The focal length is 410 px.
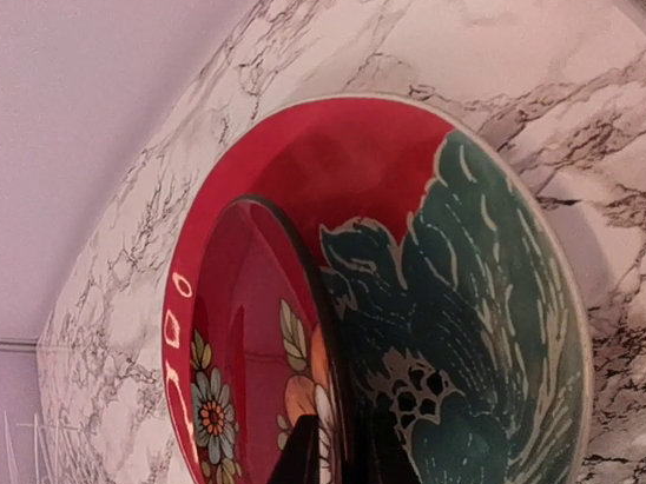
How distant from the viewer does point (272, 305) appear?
166 millimetres

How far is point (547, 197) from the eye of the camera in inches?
4.96

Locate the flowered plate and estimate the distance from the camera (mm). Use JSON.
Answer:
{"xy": [252, 299], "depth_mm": 176}

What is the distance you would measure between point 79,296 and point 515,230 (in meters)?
0.562

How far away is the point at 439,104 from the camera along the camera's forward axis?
159mm

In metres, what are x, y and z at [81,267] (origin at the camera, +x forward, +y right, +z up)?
(0.499, -0.336, -0.039)

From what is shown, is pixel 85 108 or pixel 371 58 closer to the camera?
pixel 371 58

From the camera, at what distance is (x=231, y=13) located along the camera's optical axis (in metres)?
0.288

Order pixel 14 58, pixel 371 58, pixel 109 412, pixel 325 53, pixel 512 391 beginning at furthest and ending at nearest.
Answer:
pixel 109 412 → pixel 14 58 → pixel 325 53 → pixel 371 58 → pixel 512 391

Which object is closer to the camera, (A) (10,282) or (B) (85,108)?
(B) (85,108)

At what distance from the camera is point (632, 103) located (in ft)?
0.345

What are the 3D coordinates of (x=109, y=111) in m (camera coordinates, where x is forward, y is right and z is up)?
(0.341, -0.207, 0.124)

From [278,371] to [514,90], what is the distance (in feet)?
0.486

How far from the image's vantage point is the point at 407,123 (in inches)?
4.93

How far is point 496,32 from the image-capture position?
14.2cm

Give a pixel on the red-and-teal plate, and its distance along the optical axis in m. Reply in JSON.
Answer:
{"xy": [469, 333], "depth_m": 0.115}

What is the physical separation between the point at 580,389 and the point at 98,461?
21.50 inches

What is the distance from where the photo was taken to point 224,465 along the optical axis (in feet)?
0.590

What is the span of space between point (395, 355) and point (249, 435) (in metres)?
0.089
